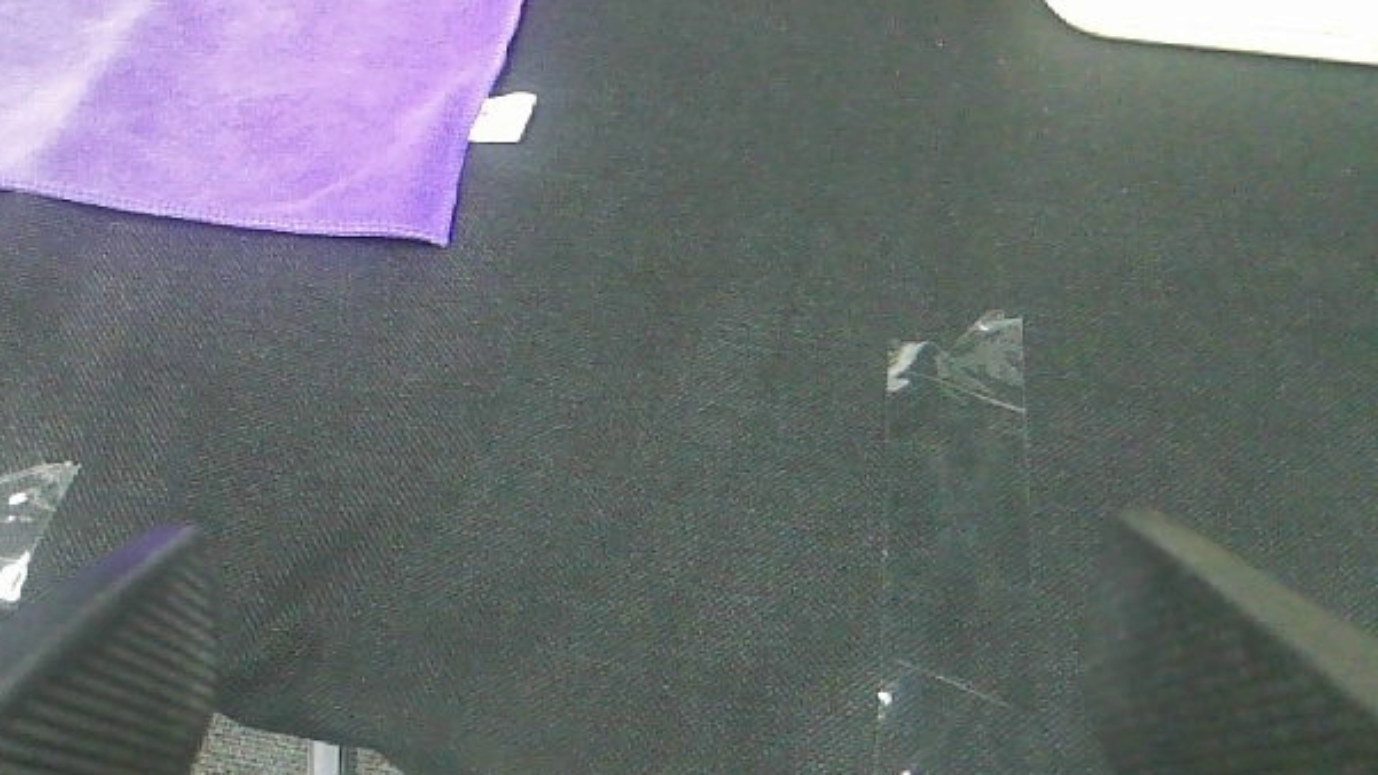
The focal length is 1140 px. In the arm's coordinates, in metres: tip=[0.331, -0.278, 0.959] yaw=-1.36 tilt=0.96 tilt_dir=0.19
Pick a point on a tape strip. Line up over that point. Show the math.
Tape strip: pixel (954, 487)
Going straight down, the gripper lands: below the picture
Error right in the picture: about 0.108 m
Error up in the picture: about 0.113 m
Picture right, in the arm's axes = (cos(yaw), sin(yaw)) = (cos(-1.36), sin(-1.36)) = (0.209, -0.978)
Picture up, in the arm's axes = (-sin(yaw), cos(yaw)) = (0.978, 0.209)
Move = error right * picture right + error up * picture up = 0.108 * (0.209, -0.978) + 0.113 * (0.978, 0.209) = (0.133, -0.082) m
Goal = tip + move = (0.331, -0.278) + (0.133, -0.082) = (0.464, -0.360) m
Distance to move = sqrt(0.133^2 + (-0.082)^2) = 0.156 m
Lined up before moving (within 0.02 m)? 0.156 >= 0.02, so no
